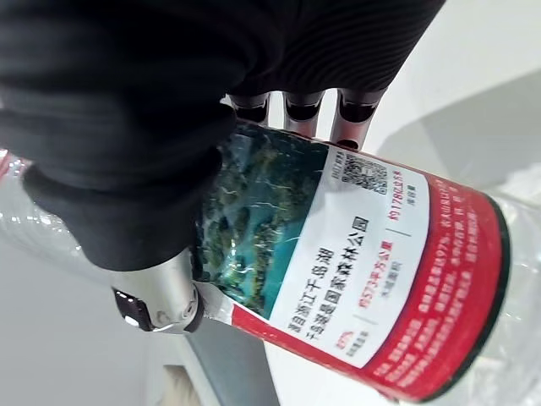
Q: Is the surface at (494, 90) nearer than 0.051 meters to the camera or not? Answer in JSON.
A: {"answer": false}
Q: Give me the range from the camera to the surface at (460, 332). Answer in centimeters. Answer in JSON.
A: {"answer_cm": 6.7}
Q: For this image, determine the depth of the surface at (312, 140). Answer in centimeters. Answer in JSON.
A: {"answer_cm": 8.3}
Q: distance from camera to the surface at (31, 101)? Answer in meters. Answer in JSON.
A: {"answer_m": 0.040}
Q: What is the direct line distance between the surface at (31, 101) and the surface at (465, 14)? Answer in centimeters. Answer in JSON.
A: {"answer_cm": 19.0}
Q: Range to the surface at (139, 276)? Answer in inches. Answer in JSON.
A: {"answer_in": 2.6}
